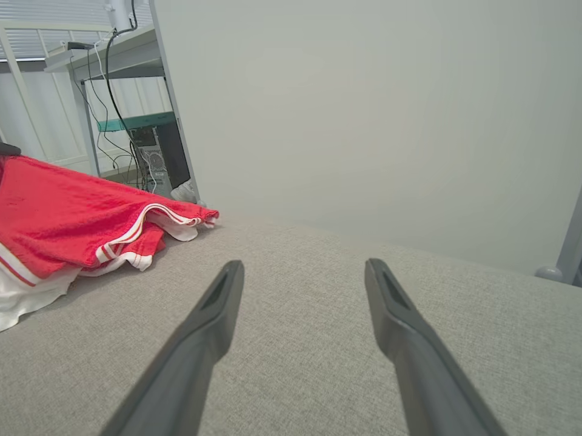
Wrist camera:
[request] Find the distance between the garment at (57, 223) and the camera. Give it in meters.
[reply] 0.309
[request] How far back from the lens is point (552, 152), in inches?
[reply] 17.2
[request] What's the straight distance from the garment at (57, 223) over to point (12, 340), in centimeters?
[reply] 11.5
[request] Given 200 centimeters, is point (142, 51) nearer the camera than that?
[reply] yes
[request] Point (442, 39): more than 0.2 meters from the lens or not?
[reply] yes
